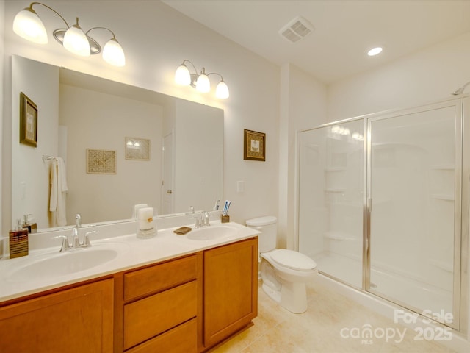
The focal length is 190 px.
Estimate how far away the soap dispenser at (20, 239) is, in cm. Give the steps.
Edges: (19, 224), (19, 257)
Actual size parallel to the image plane ~ 17.6 cm
Size in pixels = 257 - 224 = 33 px
Distance from the camera = focal length * actual size / size in pixels = 190 * 17.6 / 33 = 101.3 cm
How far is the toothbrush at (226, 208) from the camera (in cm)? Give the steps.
Edges: (228, 200), (224, 214)
Actual size parallel to the image plane ~ 14.5 cm
Size in pixels = sqrt((228 - 224)**2 + (214 - 200)**2) = 15 px
Distance from the camera = focal length * actual size / size in pixels = 190 * 14.5 / 15 = 183.7 cm
